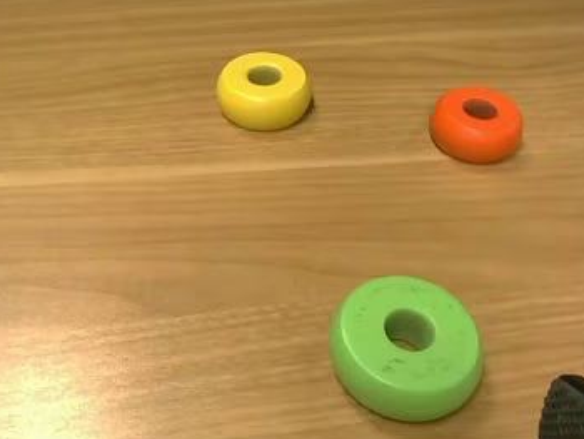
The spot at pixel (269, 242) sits 28.1cm from the camera.
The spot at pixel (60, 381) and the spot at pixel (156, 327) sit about 3.9cm from each other.
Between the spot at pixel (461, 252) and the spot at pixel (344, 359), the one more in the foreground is the spot at pixel (344, 359).
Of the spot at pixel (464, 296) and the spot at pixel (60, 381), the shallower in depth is the spot at pixel (60, 381).
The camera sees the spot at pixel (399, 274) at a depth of 27.4cm.
